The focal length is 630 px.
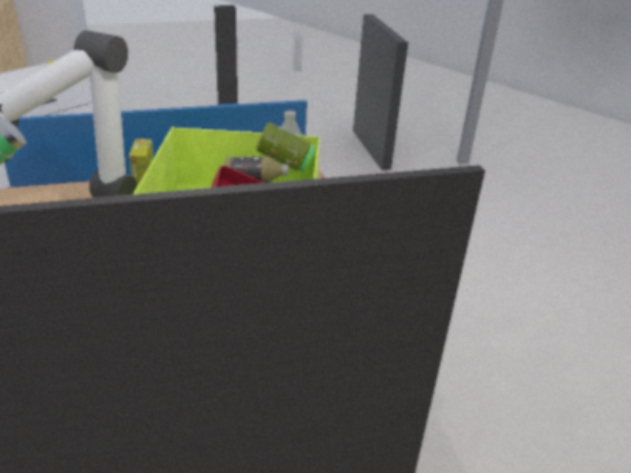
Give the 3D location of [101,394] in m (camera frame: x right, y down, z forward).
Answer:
(-0.363, 0.268, 1.048)

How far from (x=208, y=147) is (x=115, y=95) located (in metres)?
0.385

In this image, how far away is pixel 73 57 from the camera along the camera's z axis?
1.313 metres

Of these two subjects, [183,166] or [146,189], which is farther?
[183,166]

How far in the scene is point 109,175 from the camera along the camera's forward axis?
1448mm

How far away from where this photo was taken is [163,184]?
5.346 feet

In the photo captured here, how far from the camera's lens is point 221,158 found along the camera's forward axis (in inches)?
68.51

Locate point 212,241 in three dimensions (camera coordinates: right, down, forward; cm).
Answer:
(-15.4, 0.8, 93.8)

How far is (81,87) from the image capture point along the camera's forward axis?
260.9 cm

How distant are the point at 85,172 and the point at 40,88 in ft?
2.173

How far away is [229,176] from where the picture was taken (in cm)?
153.4

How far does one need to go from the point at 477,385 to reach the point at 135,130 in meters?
1.382

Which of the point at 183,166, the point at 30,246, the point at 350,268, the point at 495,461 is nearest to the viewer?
the point at 30,246

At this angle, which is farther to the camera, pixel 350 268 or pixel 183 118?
pixel 183 118

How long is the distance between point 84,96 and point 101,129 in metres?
1.381

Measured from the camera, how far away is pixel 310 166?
5.710 ft

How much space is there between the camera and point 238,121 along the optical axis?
1.998 metres
